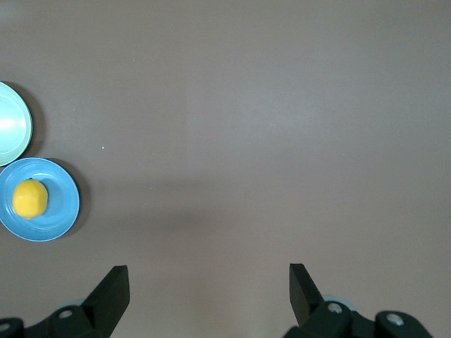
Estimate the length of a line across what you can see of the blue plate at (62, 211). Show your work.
True size ≈ 19.8 cm
Opposite edges: (40, 158), (40, 241)
Size in pixels = 241 − 158 = 83 px
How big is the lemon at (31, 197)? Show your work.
True size ≈ 8.1 cm
Opposite edges: (22, 216), (39, 182)
Size in pixels = √((39 − 22)² + (216 − 182)²) = 38 px
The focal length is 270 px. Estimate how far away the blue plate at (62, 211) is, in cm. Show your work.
Depth = focal length × true size ÷ size in pixels = 270 × 19.8 ÷ 83 = 64.4 cm
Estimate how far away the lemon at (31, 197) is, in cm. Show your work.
Depth = focal length × true size ÷ size in pixels = 270 × 8.1 ÷ 38 = 57.6 cm
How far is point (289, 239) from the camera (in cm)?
65.5
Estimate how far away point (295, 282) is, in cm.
13.6
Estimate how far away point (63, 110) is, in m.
0.625
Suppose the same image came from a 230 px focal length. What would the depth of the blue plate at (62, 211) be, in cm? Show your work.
Depth = focal length × true size ÷ size in pixels = 230 × 19.8 ÷ 83 = 54.9 cm
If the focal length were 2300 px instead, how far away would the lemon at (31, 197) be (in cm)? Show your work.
Depth = focal length × true size ÷ size in pixels = 2300 × 8.1 ÷ 38 = 490.3 cm
